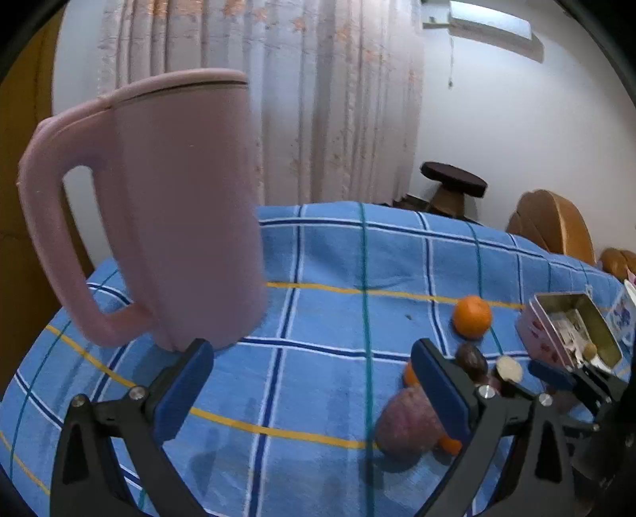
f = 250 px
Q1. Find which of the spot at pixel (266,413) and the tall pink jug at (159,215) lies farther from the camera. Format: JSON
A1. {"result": "spot at pixel (266,413)"}

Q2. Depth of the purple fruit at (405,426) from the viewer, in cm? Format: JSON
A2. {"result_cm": 11.5}

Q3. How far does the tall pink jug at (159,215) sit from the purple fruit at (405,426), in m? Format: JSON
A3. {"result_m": 0.192}

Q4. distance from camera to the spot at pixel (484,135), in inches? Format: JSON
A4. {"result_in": 62.9}

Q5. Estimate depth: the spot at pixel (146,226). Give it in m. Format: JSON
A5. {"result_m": 0.121}

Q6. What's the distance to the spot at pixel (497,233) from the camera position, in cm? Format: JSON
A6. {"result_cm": 27.3}

